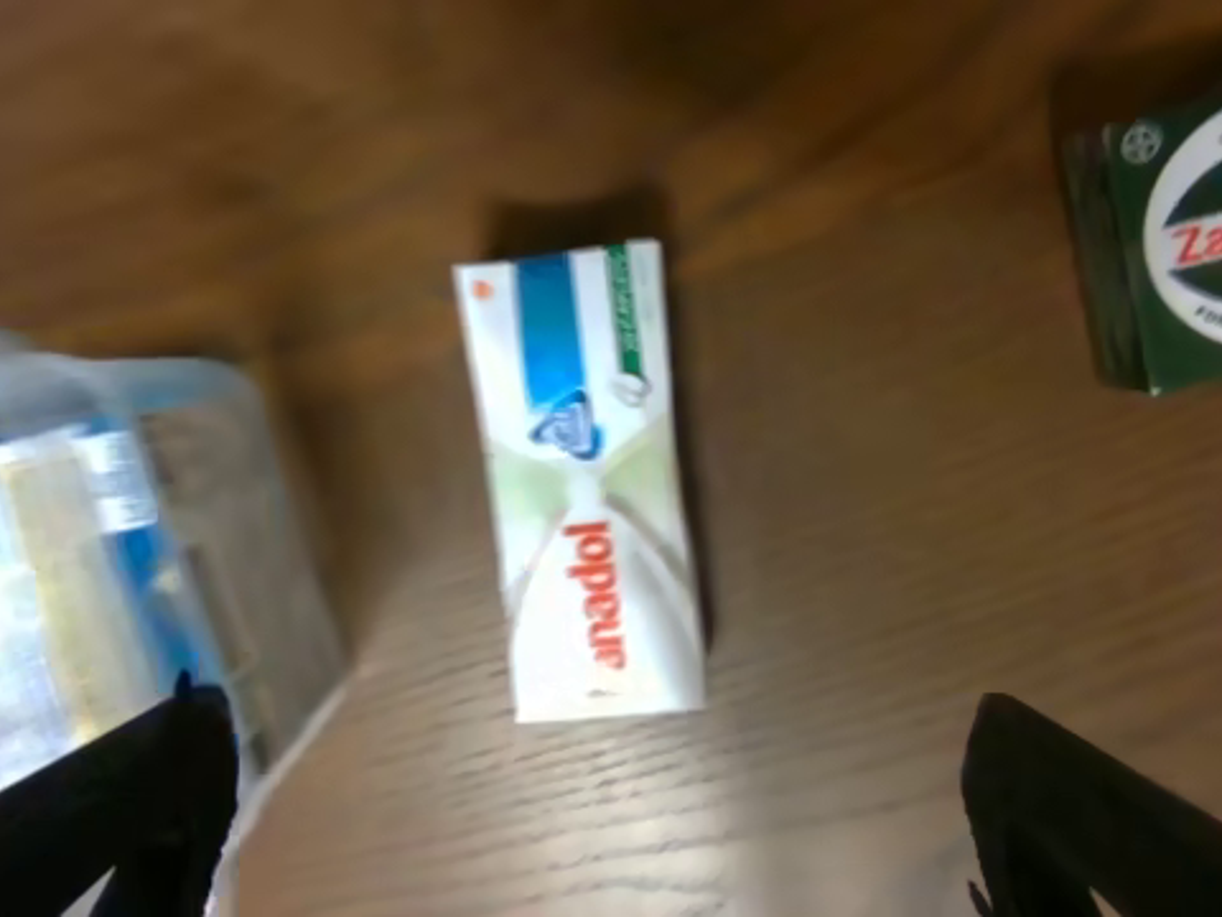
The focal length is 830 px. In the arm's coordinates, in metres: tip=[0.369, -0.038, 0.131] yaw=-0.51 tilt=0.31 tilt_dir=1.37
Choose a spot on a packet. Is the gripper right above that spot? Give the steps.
Packet: pixel (563, 314)
Going straight down, the gripper lands at: (645, 536)
Offset right in the picture ≈ -0.020 m
Offset up in the picture ≈ 0.054 m
Picture right, in the arm's axes = (cos(yaw), sin(yaw)) = (cos(-0.51), sin(-0.51)) = (0.873, -0.488)
Picture up, in the arm's axes = (-sin(yaw), cos(yaw)) = (0.488, 0.873)
Move = offset right × picture right + offset up × picture up = -0.020 × (0.873, -0.488) + 0.054 × (0.488, 0.873) = (0.009, 0.057) m
New position = tip + move = (0.369, -0.038) + (0.009, 0.057) = (0.378, 0.019) m
Distance to move = √(0.009² + 0.057²) = 0.058 m
Lined up (within 0.02 m)? 0.058 ≥ 0.02, so no
